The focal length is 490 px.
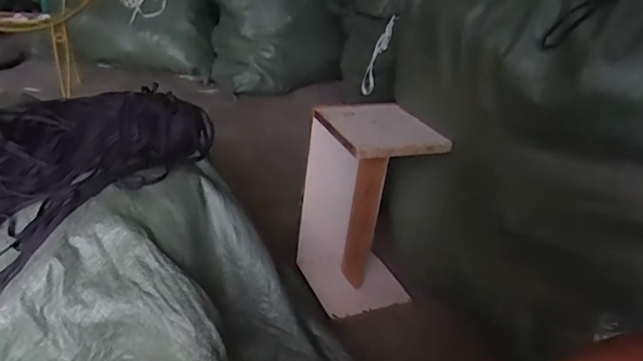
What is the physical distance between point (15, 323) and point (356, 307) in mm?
778

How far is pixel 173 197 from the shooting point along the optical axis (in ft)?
2.505

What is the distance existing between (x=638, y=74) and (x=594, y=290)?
1.188 feet

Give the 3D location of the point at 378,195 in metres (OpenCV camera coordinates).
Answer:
(0.124, 0.033, 1.058)

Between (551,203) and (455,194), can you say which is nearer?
(551,203)

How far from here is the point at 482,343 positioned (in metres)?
0.997

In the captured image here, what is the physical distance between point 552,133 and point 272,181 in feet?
2.801

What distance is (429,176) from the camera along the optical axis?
1.044 metres

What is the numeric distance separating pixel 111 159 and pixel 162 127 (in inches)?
4.11

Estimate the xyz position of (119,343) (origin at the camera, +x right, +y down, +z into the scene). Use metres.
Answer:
(-0.273, 0.220, 0.660)

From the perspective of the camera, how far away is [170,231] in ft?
2.382

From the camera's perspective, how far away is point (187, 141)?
84.4 centimetres

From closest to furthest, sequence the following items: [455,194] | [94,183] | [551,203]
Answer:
[94,183]
[551,203]
[455,194]

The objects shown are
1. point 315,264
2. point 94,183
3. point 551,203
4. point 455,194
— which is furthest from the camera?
point 315,264

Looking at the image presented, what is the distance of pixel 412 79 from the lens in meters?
0.920

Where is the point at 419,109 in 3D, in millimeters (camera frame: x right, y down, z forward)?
(194, -140, 971)

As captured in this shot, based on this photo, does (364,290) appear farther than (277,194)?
No

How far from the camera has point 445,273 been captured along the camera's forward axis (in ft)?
3.472

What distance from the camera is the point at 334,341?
0.943m

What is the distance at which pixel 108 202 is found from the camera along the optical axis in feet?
2.289

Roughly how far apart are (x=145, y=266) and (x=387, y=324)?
1.965ft

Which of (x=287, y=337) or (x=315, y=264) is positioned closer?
(x=287, y=337)

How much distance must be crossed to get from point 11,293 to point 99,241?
0.116 m
